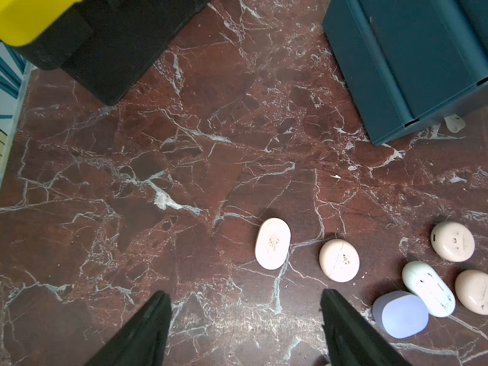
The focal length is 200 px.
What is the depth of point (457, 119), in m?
0.27
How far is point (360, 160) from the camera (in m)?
0.30
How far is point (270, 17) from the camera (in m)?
0.34
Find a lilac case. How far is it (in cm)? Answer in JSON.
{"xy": [399, 309], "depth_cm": 24.8}
